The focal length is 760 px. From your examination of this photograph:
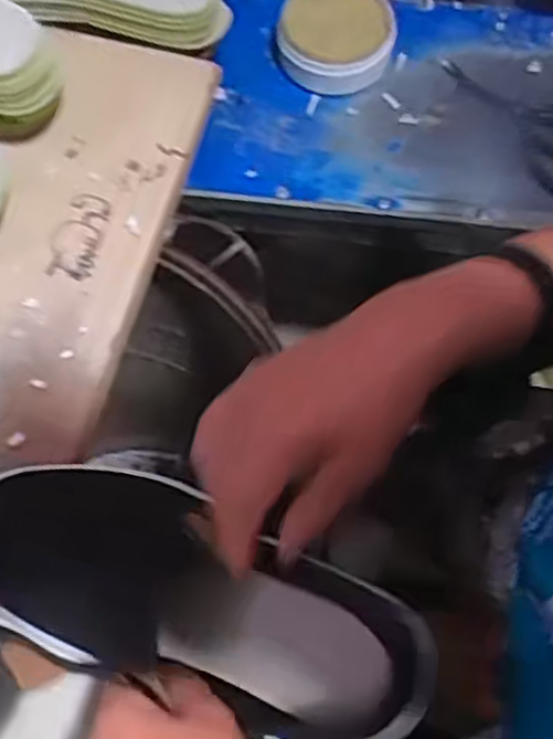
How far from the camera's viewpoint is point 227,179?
2.156 ft

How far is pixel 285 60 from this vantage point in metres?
0.71

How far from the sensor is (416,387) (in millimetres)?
331

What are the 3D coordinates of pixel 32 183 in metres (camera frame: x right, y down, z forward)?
(-0.186, -0.142, 0.593)

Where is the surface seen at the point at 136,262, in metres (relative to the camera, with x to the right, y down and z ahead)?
(-0.105, -0.080, 0.578)

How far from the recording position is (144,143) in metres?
0.62

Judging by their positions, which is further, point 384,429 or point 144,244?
point 144,244

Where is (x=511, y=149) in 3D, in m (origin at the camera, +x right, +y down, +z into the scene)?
(0.206, -0.192, 0.665)

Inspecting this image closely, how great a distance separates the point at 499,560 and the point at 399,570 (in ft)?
0.25

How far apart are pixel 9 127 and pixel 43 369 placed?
0.21 metres

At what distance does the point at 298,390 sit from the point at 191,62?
43.2 centimetres

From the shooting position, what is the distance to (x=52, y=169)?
60.8cm

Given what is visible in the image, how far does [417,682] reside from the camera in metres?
0.37

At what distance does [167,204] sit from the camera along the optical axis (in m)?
0.60

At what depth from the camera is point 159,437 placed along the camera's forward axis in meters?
1.14

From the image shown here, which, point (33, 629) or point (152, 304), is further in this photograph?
point (152, 304)

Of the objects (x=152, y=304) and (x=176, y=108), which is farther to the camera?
(x=152, y=304)

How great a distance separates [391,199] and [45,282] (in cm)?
28.9

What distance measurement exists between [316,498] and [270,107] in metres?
0.48

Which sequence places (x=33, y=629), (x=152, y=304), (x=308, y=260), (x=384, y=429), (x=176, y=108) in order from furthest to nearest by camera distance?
(x=308, y=260) > (x=152, y=304) > (x=176, y=108) > (x=33, y=629) > (x=384, y=429)

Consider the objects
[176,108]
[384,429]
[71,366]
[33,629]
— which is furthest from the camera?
[176,108]

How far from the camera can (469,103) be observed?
2.272 ft

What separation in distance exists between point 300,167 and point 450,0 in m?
0.23
